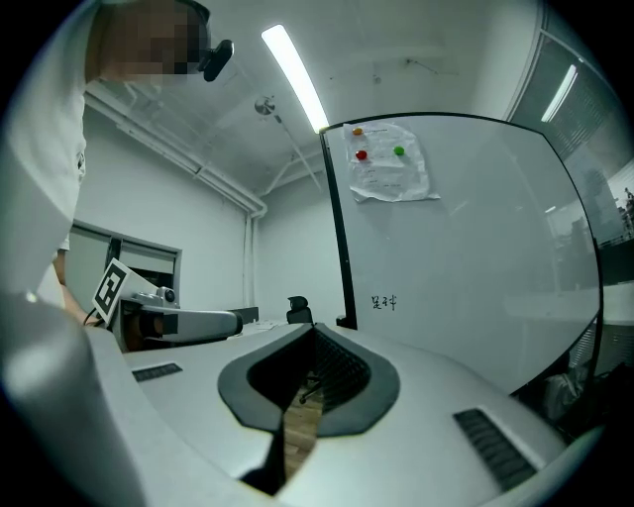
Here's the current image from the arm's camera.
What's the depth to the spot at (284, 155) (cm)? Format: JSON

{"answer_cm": 243.8}

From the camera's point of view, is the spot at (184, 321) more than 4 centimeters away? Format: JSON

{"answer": true}

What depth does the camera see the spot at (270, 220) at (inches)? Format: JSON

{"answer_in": 110.5}

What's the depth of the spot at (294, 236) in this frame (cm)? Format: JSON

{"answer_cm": 257.1}

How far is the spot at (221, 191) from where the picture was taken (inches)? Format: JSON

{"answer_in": 79.0}

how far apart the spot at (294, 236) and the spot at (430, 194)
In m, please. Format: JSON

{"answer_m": 2.383}

